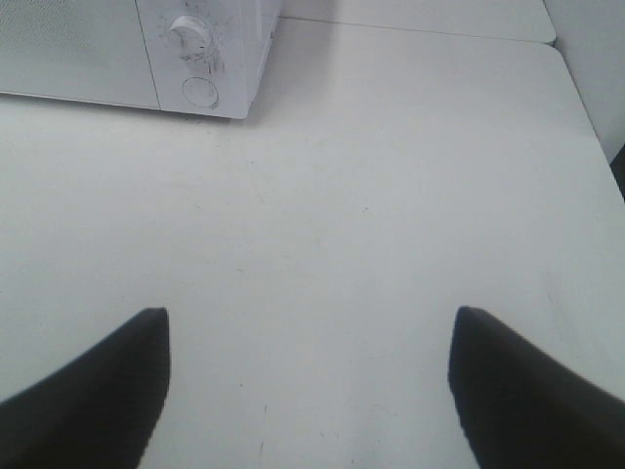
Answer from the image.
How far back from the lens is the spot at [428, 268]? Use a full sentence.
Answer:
Looking through the camera, the spot at [428, 268] is about 0.428 m away.
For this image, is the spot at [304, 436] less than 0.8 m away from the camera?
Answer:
yes
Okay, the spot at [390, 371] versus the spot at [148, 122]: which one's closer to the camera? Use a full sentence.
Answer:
From the camera's viewpoint, the closer of the spot at [390, 371] and the spot at [148, 122] is the spot at [390, 371].
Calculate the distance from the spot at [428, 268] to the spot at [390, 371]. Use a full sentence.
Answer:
The 3D distance between the spot at [428, 268] and the spot at [390, 371] comes to 0.103 m.
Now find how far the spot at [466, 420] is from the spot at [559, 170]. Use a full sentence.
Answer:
The estimated distance from the spot at [466, 420] to the spot at [559, 170] is 0.473 m.
